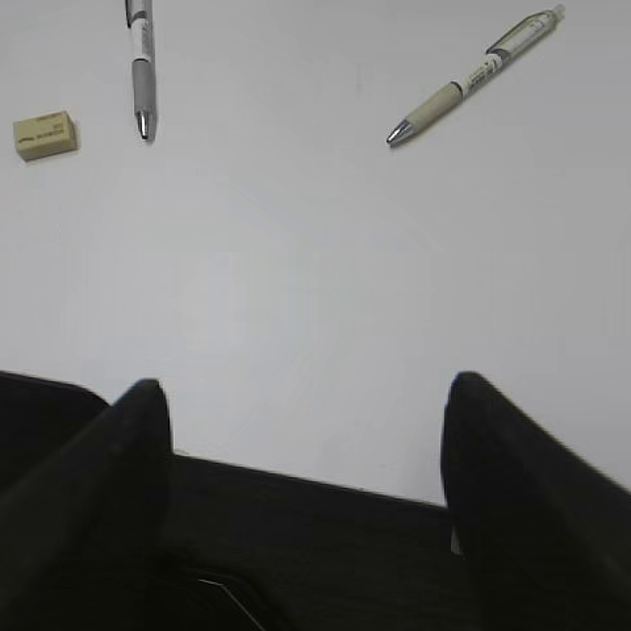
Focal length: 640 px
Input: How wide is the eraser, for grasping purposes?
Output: 2.4 cm
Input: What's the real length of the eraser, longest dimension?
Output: 3.5 cm
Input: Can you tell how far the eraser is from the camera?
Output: 37.8 cm
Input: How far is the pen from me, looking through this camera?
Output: 38.4 cm
